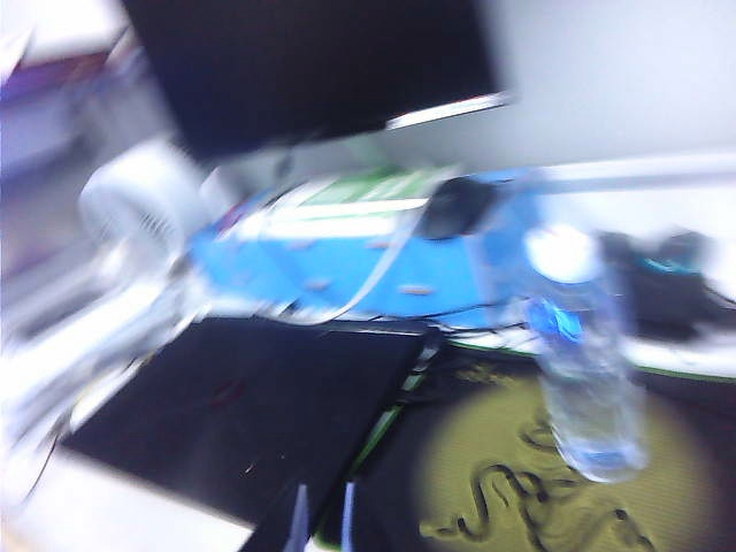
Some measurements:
the bottle near 587,368 distance from viewpoint = 33.2 cm.
point 9,25 distance from viewpoint = 79.2 cm.
point 388,176 distance from viewpoint = 73.7 cm.
point 384,457 distance from viewpoint = 45.6 cm.
point 416,286 distance from viewpoint = 59.6 cm.
point 217,161 distance from viewpoint = 83.3 cm.
